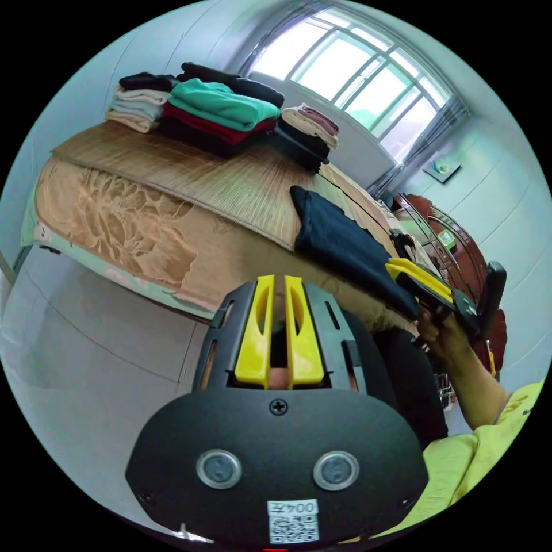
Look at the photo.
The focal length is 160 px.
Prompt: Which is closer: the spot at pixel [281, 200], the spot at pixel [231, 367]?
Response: spot at pixel [231, 367]

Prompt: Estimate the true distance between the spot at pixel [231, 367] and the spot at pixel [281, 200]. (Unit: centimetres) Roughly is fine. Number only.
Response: 46

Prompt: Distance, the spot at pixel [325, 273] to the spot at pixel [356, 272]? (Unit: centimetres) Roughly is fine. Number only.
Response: 9

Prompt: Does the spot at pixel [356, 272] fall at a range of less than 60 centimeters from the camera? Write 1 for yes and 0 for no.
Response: 1

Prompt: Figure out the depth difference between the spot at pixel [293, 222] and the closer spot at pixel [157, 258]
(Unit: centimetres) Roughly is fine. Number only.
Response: 12

